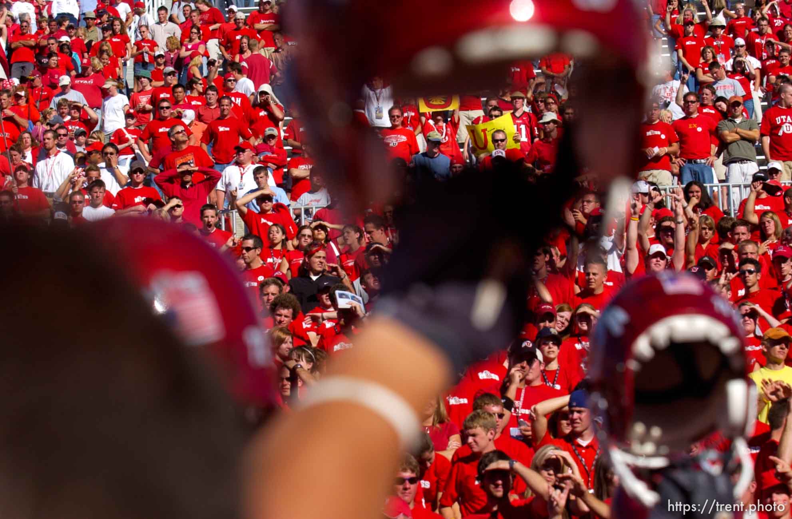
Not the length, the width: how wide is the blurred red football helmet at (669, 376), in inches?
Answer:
Somewhere near 8.3 inches.
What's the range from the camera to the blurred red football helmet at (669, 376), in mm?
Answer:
Roughly 2001 millimetres.
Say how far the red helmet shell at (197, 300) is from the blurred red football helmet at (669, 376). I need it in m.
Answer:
They're about 0.666 metres apart.
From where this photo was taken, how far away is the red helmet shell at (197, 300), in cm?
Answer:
Maybe 165.8 centimetres.
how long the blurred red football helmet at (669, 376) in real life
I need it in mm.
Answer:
I make the blurred red football helmet at (669, 376) about 298 millimetres.
